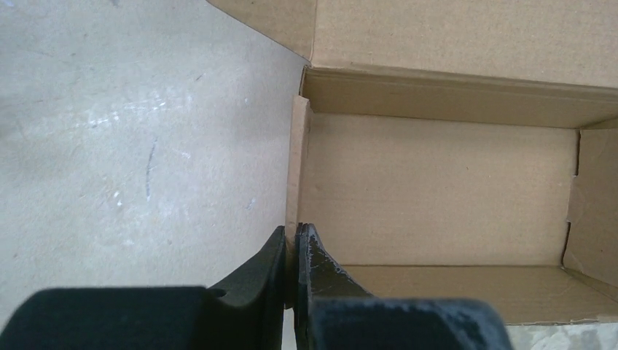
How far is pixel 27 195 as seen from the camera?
0.164m

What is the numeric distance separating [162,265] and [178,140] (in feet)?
0.230

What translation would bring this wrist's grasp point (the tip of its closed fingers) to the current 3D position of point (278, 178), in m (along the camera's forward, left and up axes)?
(0.033, 0.012, 0.024)

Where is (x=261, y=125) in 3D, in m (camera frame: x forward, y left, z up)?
(0.181, 0.030, 0.030)

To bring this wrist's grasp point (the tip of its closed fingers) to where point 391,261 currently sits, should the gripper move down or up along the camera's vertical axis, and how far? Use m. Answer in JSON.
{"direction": "down", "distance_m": 0.026}

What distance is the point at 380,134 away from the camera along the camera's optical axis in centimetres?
18.4

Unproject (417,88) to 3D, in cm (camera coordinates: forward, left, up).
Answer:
(14.3, -4.7, 4.1)

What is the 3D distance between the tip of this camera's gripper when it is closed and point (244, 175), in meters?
0.051

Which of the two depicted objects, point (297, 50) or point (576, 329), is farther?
point (576, 329)

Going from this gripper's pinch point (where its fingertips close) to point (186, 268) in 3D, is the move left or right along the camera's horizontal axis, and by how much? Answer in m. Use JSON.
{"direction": "left", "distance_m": 0.063}

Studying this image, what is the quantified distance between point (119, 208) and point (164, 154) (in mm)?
38

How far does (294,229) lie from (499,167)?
0.464 feet

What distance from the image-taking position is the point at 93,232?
168 mm

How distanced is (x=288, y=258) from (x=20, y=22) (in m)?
0.190

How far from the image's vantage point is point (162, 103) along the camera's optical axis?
17.4 cm

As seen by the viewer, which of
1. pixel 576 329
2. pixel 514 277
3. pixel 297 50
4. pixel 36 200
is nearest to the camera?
pixel 297 50

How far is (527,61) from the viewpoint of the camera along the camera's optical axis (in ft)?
0.430

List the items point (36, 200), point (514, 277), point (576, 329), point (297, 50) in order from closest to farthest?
point (297, 50)
point (36, 200)
point (514, 277)
point (576, 329)

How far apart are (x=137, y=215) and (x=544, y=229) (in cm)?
24.5

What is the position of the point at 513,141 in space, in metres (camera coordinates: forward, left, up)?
(0.192, -0.124, 0.022)

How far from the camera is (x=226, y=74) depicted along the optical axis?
0.586ft

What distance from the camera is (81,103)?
0.168 metres

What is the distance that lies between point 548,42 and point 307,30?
103mm

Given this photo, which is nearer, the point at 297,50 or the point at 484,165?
the point at 297,50

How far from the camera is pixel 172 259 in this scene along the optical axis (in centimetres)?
17.3

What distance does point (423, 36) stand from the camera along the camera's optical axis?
0.417 ft

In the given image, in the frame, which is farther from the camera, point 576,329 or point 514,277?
point 576,329
